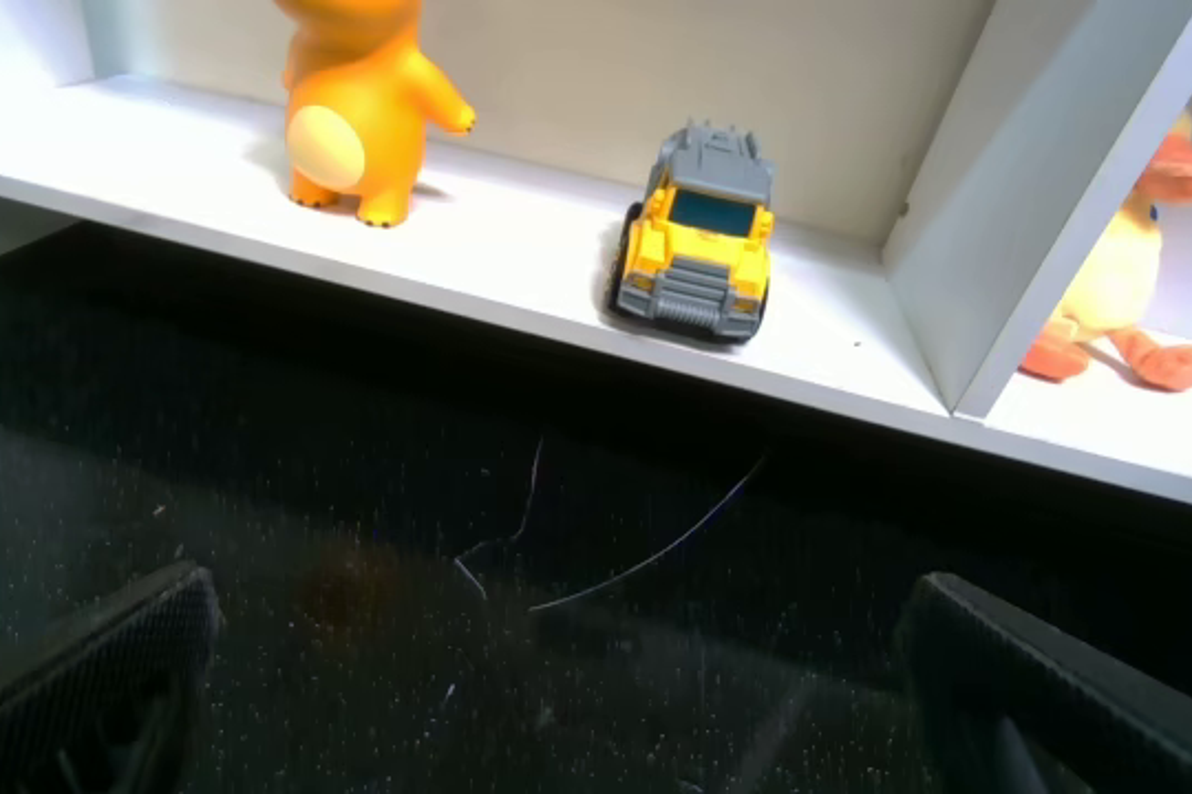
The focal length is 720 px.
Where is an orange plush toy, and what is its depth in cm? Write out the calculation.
Location: (367, 87)
Edge pixels: (287, 117), (466, 103)
Apparent span = √((466 − 287)² + (117 − 103)²) = 180 px
Actual span ≈ 8.0 cm
Distance from the camera = focal length × actual span / apparent span = 720 × 8.0 / 180 = 32.0 cm
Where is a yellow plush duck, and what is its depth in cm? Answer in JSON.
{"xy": [1186, 175], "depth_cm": 29.5}
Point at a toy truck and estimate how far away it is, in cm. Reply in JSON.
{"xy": [692, 274], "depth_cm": 26.8}
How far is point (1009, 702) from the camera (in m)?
0.075
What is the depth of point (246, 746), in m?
0.225
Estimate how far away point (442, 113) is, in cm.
32.1
